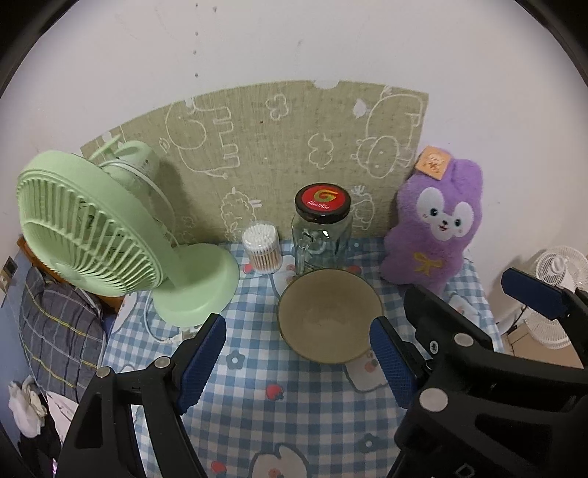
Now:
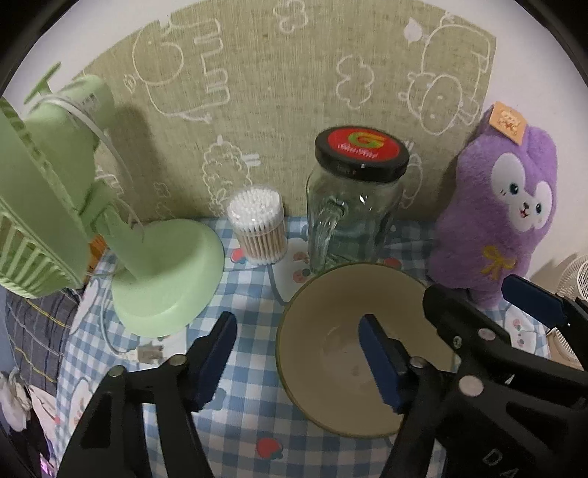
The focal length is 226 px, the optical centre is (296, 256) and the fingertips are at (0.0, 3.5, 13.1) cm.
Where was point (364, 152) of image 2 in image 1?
[322, 205]
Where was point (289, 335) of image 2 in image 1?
[284, 316]
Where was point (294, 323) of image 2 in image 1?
[285, 309]
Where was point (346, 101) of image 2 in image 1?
[315, 164]
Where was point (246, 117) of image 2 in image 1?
[251, 176]
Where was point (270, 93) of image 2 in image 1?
[266, 161]
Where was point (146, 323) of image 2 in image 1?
[187, 315]
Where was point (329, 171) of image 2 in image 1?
[303, 218]
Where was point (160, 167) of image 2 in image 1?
[188, 205]
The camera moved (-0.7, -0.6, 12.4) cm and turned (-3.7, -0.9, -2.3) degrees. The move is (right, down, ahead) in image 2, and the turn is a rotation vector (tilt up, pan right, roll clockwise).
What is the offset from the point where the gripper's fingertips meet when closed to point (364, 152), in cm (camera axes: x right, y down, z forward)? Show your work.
Match in image 1: (322, 205)
Lens distortion: too large to triangulate
Depth by eye ≈ 13.5 cm
Right of the camera ≈ 4.5 cm
Down from the camera ≈ -7.0 cm
Offset = (right, down, depth) - fingertips = (4.5, -7.0, 13.5) - (0.0, 3.5, 13.1) = (4.5, -10.5, 0.4) cm
Between the fingers? no
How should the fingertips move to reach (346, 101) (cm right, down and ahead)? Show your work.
Match in image 1: (315, 164)
Lens distortion: too large to triangulate
Depth by eye ≈ 16.8 cm
Right of the camera ≈ 4.6 cm
Down from the camera ≈ -14.2 cm
Offset = (right, down, depth) - fingertips = (4.6, -14.2, 16.8) - (0.0, 3.5, 13.1) = (4.6, -17.7, 3.7) cm
Between the fingers? no
